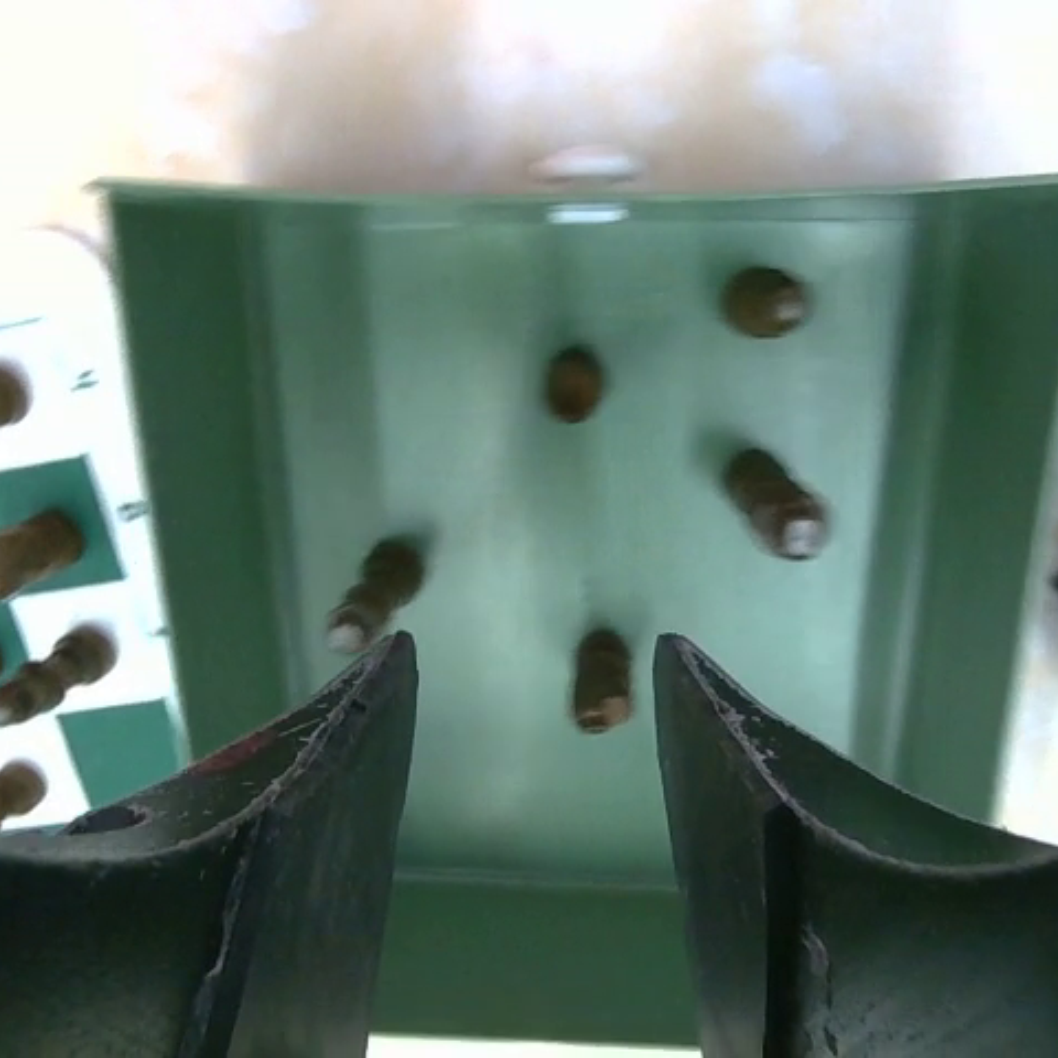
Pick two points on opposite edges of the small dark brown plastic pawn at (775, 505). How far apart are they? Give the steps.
True size: about 1.3 cm
Endpoints: (753, 528), (796, 484)
Size in the image = sqrt((796 - 753)^2 + (528 - 484)^2) = 62 px
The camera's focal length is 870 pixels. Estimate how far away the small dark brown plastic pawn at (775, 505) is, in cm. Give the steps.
Distance = focal length * true size / size in the image = 870 * 1.3 / 62 = 18.2 cm
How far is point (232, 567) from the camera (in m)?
0.217
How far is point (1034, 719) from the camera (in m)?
0.241
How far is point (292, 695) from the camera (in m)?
0.253
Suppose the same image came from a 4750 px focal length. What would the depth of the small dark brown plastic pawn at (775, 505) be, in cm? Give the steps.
Distance = focal length * true size / size in the image = 4750 * 1.3 / 62 = 99.6 cm
